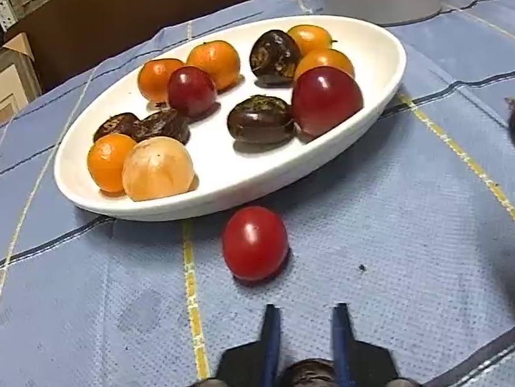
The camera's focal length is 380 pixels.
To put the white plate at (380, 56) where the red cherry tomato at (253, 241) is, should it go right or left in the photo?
Left.

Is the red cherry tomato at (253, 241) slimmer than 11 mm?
No.

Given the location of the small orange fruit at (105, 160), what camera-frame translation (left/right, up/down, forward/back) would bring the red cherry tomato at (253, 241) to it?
Left: 98 mm, up: 45 mm and forward: 48 mm.

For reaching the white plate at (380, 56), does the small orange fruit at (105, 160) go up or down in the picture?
Up.

